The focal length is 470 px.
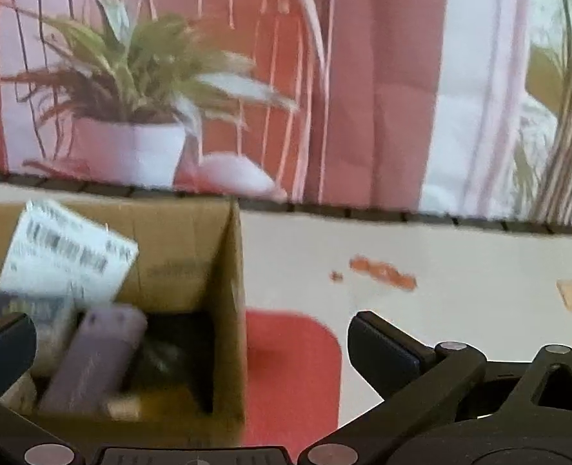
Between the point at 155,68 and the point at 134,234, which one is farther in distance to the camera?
the point at 155,68

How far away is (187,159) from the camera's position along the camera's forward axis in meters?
0.525

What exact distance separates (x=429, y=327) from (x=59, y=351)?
10.21 inches

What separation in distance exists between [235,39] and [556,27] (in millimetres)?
328

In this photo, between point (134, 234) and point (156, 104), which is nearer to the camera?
point (134, 234)

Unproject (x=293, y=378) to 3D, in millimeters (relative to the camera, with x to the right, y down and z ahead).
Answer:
(7, 95, 306)

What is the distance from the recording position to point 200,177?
0.535 meters

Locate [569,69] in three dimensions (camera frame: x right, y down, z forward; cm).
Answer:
(29.9, -15.5, 41.3)

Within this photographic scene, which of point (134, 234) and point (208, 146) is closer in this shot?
point (134, 234)

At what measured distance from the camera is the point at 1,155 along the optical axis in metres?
0.559

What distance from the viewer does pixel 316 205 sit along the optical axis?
530 millimetres

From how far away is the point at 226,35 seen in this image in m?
0.448

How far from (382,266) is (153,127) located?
28.6 cm

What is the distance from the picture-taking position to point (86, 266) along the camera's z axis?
0.942 feet

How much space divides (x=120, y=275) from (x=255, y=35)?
278 millimetres

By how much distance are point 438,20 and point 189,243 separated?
1.032 ft

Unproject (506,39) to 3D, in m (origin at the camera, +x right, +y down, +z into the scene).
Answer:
(0.222, -0.179, 0.408)

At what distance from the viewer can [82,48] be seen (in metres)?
0.470

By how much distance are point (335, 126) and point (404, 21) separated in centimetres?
13.0

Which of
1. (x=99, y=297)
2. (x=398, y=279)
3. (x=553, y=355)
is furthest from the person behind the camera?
(x=398, y=279)

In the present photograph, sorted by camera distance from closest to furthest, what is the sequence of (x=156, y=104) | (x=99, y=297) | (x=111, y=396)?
(x=111, y=396) → (x=99, y=297) → (x=156, y=104)

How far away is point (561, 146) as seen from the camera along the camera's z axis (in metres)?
0.459

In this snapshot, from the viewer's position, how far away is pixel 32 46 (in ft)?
1.555
